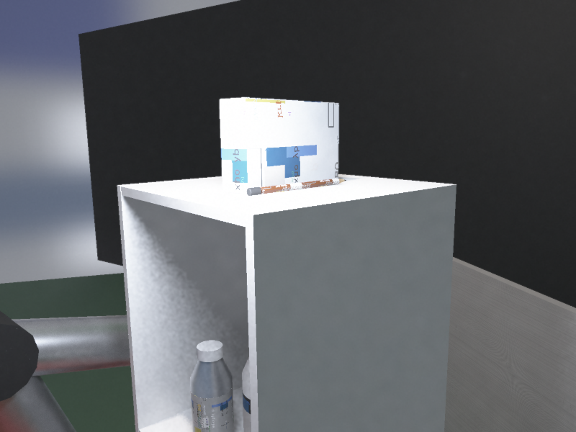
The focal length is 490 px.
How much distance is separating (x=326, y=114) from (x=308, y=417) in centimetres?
33.1

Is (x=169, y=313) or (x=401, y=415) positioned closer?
(x=401, y=415)

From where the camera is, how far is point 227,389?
0.561 m

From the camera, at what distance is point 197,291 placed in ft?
2.136

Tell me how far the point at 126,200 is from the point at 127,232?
38mm

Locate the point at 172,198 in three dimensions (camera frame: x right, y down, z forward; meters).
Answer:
(-0.111, -0.017, 0.466)

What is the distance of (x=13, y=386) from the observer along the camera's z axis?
0.606m

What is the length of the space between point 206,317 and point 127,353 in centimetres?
14.7

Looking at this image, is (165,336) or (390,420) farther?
(165,336)

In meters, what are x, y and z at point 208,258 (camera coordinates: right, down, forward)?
(-0.107, 0.058, 0.655)

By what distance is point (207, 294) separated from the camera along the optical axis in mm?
661

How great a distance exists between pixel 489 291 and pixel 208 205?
808mm

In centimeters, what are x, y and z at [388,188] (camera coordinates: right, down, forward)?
(10.7, -3.0, 51.7)

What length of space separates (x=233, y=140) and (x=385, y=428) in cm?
33.9

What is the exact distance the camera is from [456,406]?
1174 mm

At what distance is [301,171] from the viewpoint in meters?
0.544

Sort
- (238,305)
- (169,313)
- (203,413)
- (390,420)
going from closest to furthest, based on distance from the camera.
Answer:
(390,420) < (203,413) < (169,313) < (238,305)

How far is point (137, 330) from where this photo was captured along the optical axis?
1.976 ft

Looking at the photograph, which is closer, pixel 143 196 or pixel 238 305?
pixel 143 196

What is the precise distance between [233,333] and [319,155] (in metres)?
0.296

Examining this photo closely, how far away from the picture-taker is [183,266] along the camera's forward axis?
0.632 m

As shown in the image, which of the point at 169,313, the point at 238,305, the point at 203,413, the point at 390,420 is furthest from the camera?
the point at 238,305

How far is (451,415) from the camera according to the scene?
3.919 ft
